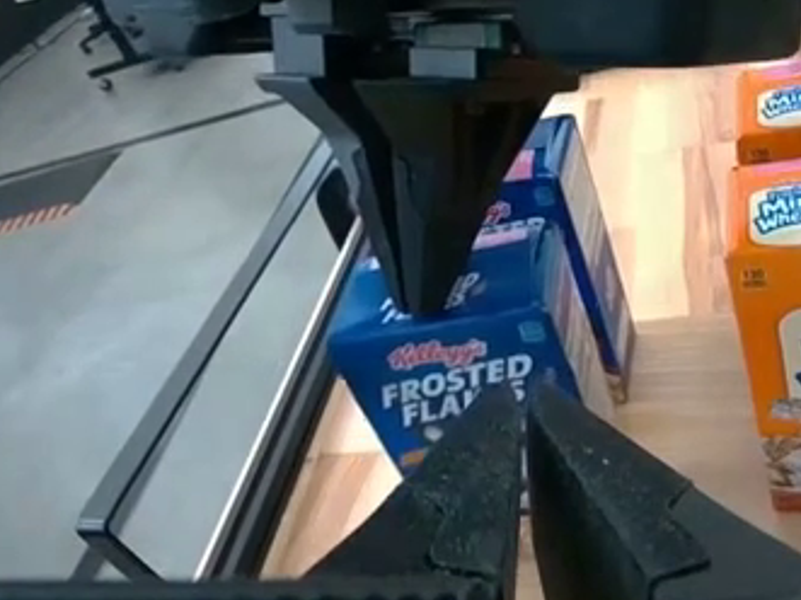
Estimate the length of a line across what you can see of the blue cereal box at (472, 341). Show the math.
Real size ≈ 8.2 cm
Opposite edges: (344, 377), (584, 311)
Size in pixels = sqrt((584 - 344)^2 + (377 - 311)^2) = 249 px
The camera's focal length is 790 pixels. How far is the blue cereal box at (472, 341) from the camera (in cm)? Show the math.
Depth = focal length * real size / size in pixels = 790 * 8.2 / 249 = 26.0 cm
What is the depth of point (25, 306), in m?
2.696
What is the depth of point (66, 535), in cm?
178.0
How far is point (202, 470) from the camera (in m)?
1.765
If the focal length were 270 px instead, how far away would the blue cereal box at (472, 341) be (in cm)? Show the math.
Depth = focal length * real size / size in pixels = 270 * 8.2 / 249 = 8.9 cm
